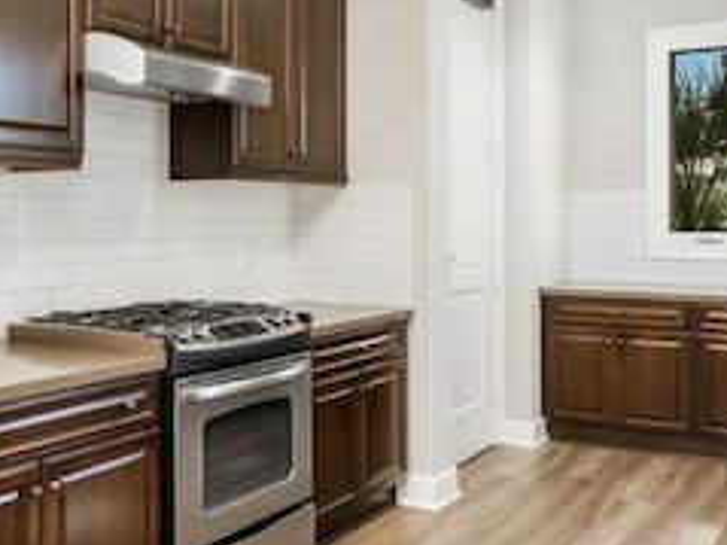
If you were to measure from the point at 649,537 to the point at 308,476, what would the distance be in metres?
1.55

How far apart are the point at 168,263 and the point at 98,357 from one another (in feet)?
4.08

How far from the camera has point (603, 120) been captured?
262 inches

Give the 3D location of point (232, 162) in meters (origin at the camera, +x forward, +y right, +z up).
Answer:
(4.08, -0.51, 0.41)

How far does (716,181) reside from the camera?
6362 mm

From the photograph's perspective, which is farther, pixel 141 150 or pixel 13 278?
pixel 141 150

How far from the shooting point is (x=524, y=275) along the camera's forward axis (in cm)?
618

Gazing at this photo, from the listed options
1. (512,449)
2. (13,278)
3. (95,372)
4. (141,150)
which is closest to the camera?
(95,372)

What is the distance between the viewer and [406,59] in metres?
4.84

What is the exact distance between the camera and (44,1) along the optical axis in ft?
10.4

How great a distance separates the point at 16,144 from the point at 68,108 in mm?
251

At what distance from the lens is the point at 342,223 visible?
16.2ft

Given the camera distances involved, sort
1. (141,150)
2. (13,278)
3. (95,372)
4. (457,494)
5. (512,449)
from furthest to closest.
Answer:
(512,449) > (457,494) > (141,150) > (13,278) > (95,372)

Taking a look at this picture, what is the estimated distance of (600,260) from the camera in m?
6.67

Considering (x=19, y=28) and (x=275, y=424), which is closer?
(x=19, y=28)

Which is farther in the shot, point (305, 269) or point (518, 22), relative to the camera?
point (518, 22)

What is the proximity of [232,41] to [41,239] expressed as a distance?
3.63 ft

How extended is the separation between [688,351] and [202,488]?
347cm

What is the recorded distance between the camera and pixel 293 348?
12.3ft

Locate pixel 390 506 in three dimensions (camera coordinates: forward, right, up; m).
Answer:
(4.79, 0.12, -1.09)

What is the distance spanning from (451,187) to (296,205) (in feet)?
2.50

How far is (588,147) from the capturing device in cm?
670

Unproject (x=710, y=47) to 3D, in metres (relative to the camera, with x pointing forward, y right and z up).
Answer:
(6.35, 1.97, 1.27)
